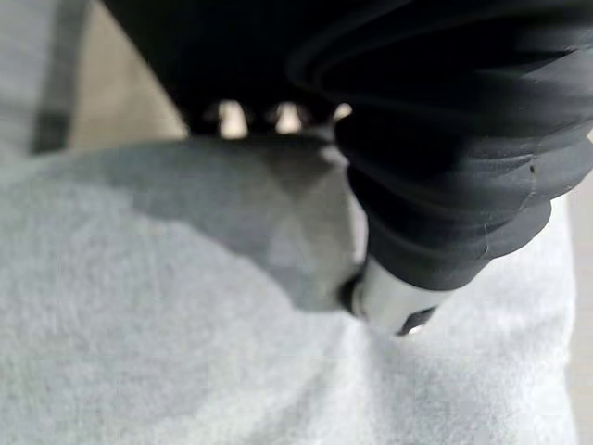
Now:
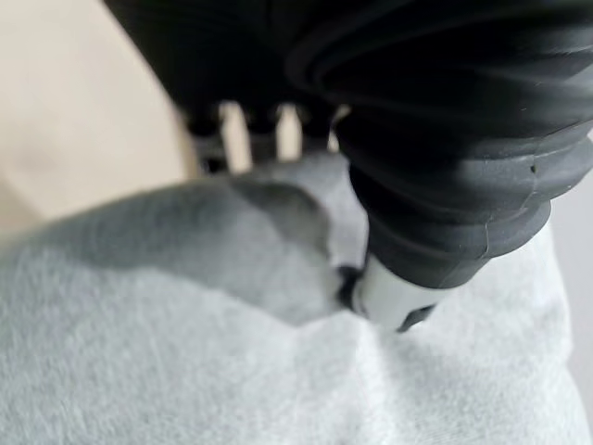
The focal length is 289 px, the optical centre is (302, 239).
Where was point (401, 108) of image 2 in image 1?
on the gripper
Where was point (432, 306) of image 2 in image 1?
on the gripper
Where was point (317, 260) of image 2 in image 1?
moved
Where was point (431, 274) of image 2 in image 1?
on the gripper
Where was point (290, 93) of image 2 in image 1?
on the gripper
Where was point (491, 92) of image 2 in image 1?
on the gripper
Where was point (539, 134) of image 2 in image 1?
on the gripper
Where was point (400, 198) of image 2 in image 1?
on the gripper
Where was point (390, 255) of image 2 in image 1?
on the gripper
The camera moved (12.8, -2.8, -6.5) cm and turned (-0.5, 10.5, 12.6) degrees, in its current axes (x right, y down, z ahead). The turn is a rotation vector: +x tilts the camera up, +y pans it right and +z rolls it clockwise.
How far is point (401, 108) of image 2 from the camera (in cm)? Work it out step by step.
Match in image 1: it moves with the camera, so can't triangulate
Depth by eye ~ 5.2 cm
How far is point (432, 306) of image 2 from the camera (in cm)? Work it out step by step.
Match in image 1: it moves with the camera, so can't triangulate
Depth by eye ~ 8.0 cm
